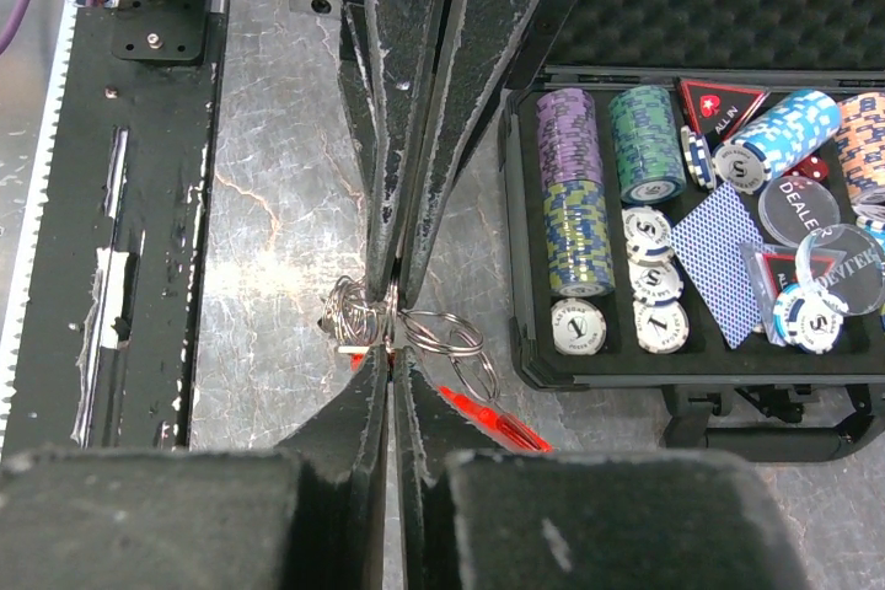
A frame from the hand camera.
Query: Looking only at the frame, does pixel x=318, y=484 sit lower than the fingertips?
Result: yes
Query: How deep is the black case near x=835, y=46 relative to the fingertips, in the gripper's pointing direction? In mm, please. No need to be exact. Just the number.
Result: 297
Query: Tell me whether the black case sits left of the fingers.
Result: no
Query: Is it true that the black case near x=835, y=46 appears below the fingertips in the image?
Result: no
